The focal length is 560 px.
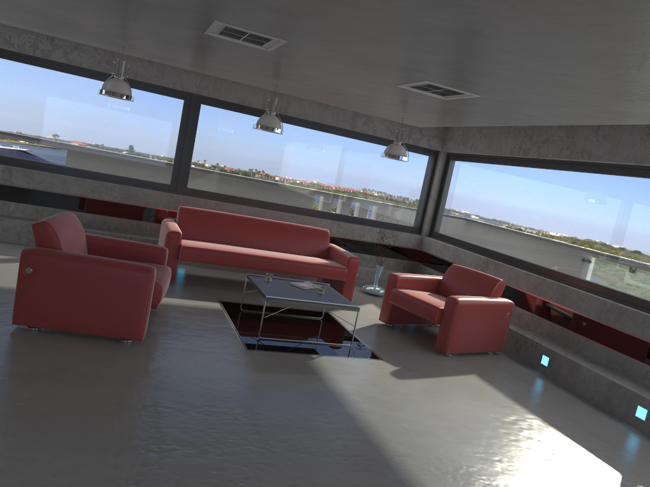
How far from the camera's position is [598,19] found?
2544mm

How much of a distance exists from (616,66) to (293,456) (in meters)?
2.98

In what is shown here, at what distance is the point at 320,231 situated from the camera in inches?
330

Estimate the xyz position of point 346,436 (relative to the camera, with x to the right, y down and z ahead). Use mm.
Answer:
(149, 1316, 3833)

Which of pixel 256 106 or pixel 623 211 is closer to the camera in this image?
pixel 623 211

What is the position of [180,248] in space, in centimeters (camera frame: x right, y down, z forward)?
(-176, 7, 688)

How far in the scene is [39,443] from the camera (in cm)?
303

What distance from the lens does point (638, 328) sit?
572 centimetres

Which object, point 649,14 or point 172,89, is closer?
point 649,14

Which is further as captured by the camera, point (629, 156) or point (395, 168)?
point (395, 168)

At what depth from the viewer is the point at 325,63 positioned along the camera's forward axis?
191 inches

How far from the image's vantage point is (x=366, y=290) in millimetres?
8719

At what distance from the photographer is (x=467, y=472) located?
144 inches

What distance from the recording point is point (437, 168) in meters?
9.71

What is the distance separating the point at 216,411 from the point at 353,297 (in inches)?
183

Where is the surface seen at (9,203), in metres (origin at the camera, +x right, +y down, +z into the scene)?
(-4.27, -0.54, 7.62)

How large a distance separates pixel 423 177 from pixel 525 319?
346cm

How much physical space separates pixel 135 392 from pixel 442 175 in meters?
7.12

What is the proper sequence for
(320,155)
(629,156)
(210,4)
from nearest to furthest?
(210,4)
(629,156)
(320,155)

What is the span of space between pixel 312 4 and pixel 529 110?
9.07ft

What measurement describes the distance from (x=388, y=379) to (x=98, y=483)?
289 centimetres

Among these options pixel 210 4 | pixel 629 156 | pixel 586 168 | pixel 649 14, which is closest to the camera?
pixel 649 14

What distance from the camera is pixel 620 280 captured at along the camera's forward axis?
621cm
